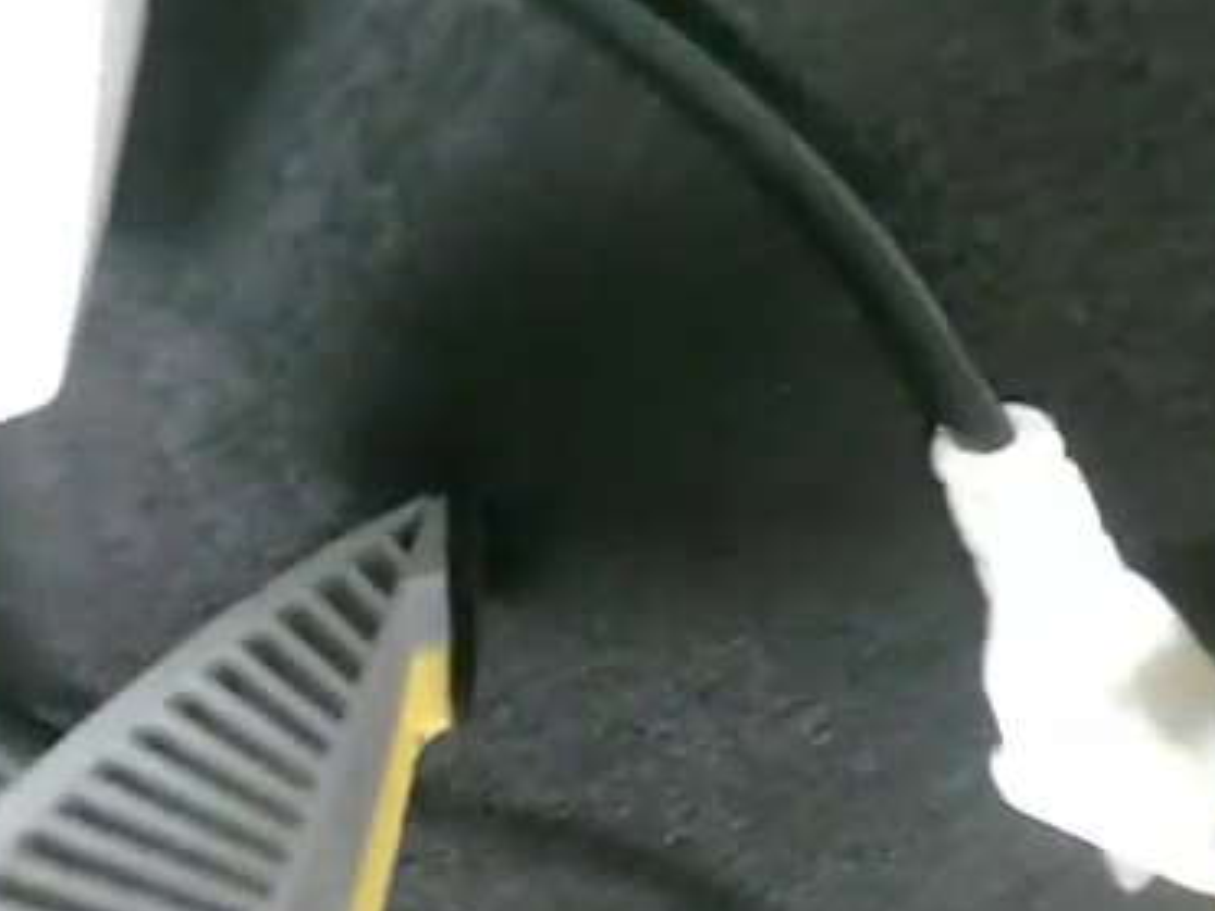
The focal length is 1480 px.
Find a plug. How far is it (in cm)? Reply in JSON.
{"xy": [1128, 749], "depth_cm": 11.1}
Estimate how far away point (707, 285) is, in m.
0.105
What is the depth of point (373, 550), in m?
0.109
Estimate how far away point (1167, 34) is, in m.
0.094
